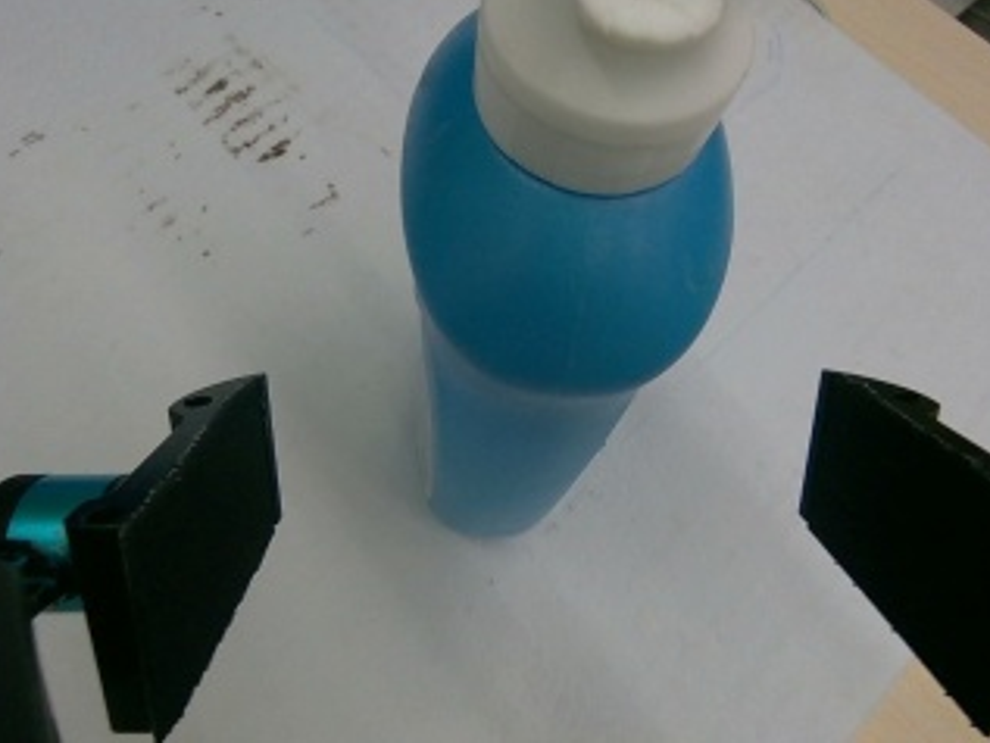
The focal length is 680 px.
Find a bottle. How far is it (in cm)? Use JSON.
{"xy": [566, 170], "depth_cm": 8.3}
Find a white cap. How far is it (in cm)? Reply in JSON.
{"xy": [607, 73], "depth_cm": 7.0}
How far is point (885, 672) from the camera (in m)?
0.230
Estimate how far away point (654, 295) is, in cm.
9.5
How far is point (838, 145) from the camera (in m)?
0.318
